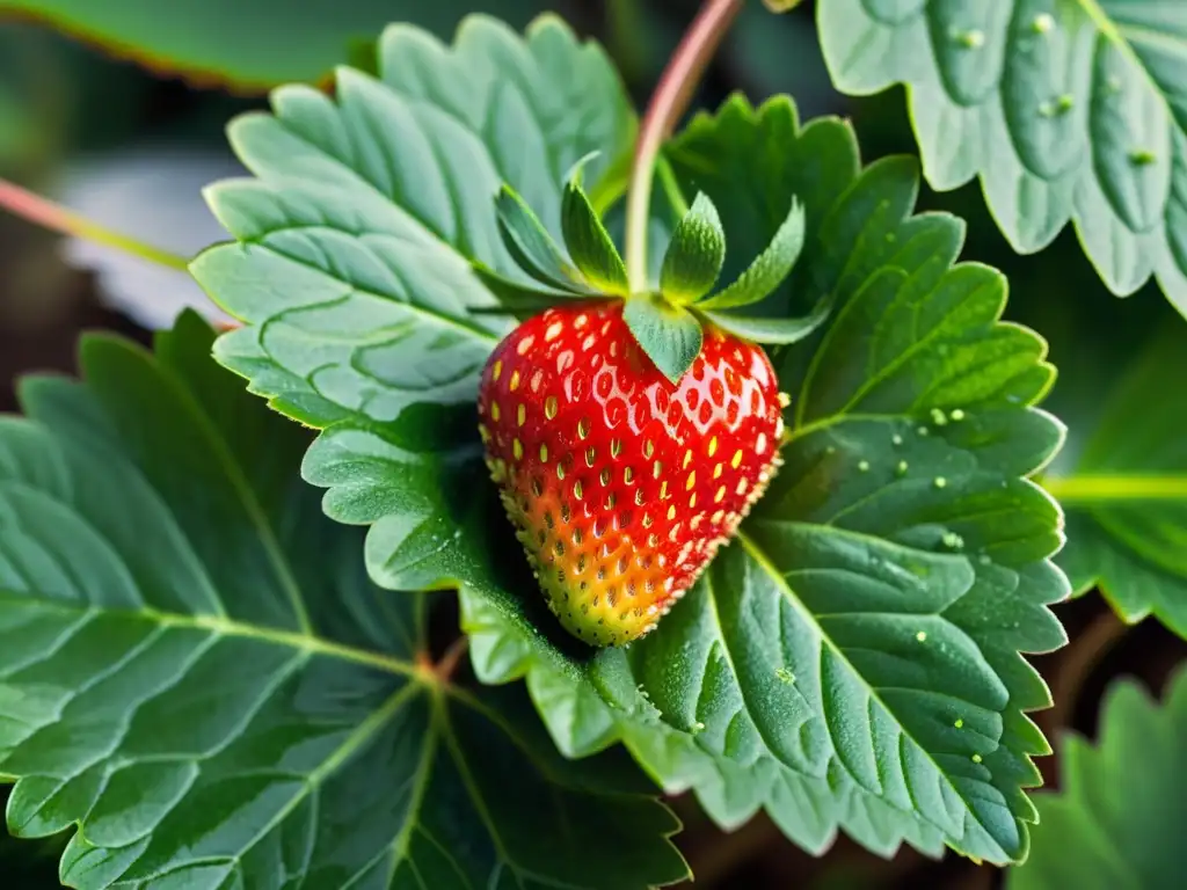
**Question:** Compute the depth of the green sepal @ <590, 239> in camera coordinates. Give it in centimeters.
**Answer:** 16.4 centimeters

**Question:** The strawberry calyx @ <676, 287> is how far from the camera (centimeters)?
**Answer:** 16.6 centimeters

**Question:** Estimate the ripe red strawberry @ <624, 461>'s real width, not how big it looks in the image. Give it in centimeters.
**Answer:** 2.9 centimeters

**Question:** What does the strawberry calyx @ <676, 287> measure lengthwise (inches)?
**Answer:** 1.4 inches

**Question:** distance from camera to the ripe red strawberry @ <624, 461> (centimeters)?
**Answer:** 16.2 centimeters

